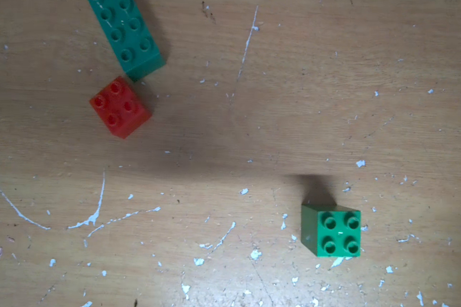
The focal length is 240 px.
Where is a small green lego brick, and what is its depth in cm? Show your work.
Location: (118, 15)
Edge pixels: (107, 37), (142, 19)
Apparent size = sqrt((142 - 107)^2 + (37 - 19)^2) = 39 px
True size: about 3.0 cm
Depth = focal length * true size / apparent size = 240 * 3.0 / 39 = 18.5 cm
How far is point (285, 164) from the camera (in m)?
0.207
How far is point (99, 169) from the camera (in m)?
0.207
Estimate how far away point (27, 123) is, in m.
0.204
